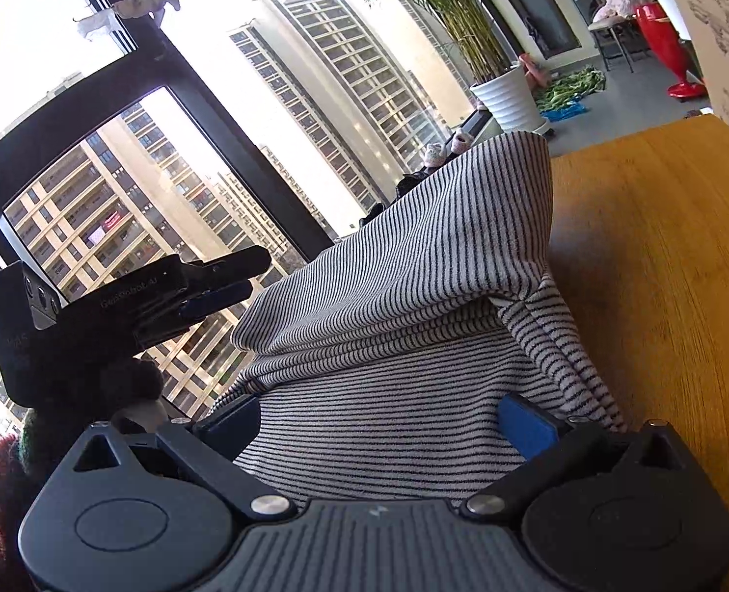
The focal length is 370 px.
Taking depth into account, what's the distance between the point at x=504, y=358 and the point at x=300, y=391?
15.5 centimeters
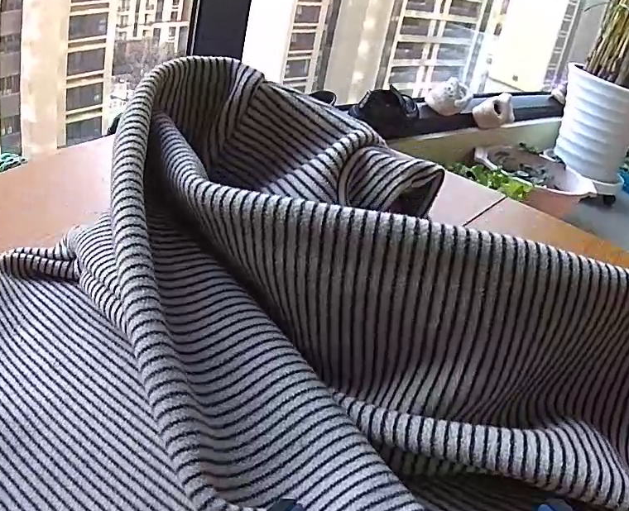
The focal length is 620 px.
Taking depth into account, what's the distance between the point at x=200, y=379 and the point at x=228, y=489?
3.9 centimeters
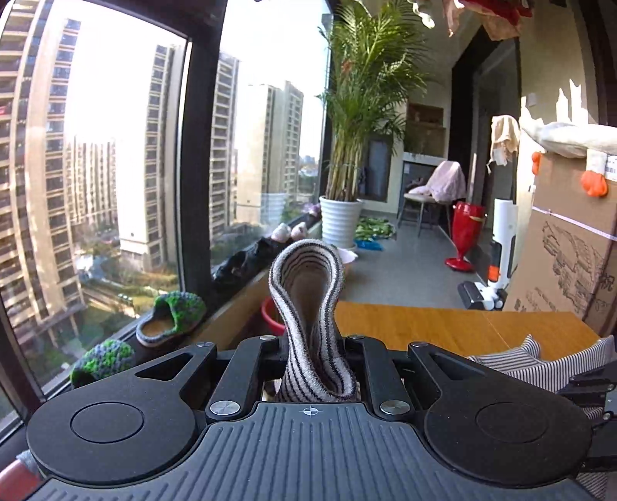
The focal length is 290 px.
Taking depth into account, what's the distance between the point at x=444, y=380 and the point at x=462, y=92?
435.4 centimeters
